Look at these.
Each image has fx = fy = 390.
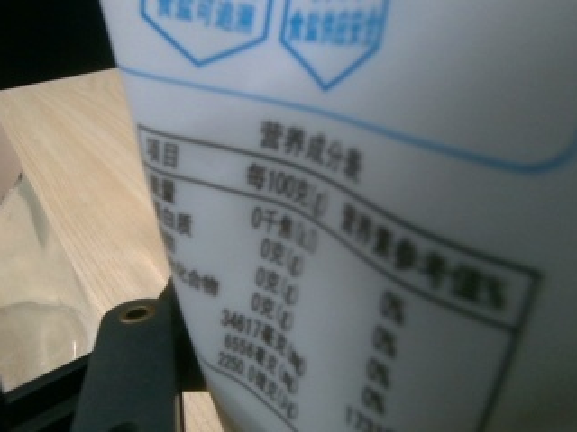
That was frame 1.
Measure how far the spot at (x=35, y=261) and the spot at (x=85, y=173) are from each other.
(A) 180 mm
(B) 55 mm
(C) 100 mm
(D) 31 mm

(A)

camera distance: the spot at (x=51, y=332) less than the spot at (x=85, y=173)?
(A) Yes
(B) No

(A)

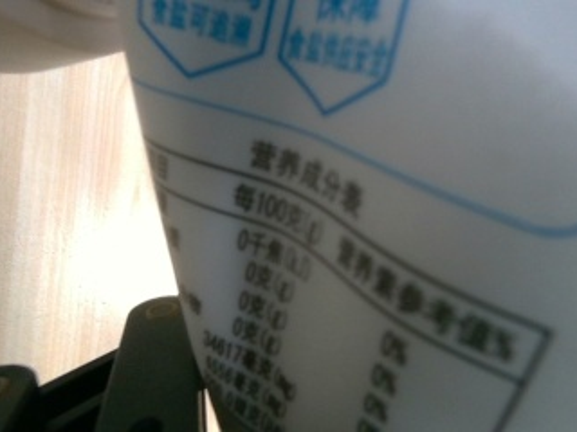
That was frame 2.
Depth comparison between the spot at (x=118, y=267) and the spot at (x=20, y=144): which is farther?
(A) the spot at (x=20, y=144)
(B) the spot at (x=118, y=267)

(B)

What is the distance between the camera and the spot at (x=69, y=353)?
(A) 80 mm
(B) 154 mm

(B)

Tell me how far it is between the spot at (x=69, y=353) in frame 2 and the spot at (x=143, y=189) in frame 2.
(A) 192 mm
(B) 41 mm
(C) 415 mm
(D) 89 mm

(D)

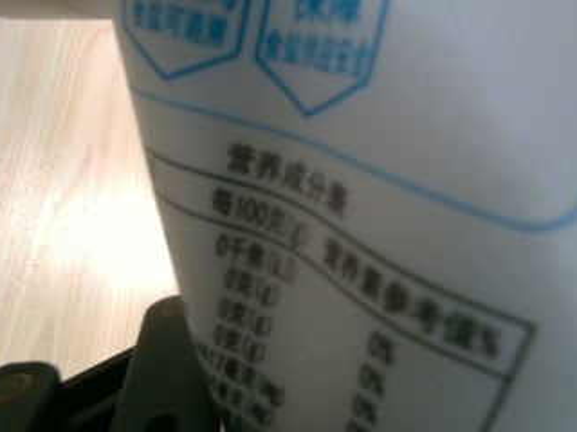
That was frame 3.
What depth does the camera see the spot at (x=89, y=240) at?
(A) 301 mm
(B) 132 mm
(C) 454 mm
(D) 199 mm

(D)

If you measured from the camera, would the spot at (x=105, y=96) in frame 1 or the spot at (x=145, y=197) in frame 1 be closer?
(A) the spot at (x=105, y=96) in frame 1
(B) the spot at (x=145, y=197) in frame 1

(B)

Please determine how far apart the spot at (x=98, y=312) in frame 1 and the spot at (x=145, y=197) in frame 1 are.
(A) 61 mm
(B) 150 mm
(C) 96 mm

(C)

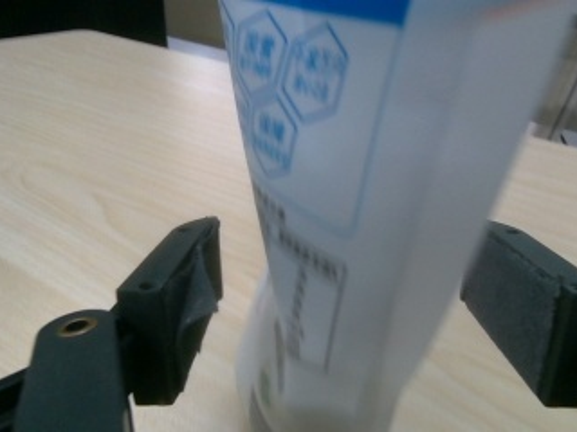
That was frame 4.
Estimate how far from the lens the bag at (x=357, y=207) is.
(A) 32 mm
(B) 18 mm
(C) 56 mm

(C)

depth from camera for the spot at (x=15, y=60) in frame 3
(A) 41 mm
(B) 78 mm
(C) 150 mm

(C)

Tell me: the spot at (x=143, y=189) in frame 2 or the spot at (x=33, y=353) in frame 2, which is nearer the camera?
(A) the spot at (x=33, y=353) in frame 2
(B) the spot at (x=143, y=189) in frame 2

(A)

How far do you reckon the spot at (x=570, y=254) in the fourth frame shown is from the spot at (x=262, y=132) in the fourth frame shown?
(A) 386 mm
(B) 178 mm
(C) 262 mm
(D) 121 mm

(C)

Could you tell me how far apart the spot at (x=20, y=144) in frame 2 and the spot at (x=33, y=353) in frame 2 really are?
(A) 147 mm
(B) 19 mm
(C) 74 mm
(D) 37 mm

(C)

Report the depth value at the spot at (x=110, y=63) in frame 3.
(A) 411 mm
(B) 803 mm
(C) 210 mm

(C)

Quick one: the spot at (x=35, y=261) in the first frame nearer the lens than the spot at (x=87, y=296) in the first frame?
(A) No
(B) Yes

(B)

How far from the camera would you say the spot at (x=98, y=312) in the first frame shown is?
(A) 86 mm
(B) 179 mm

(B)

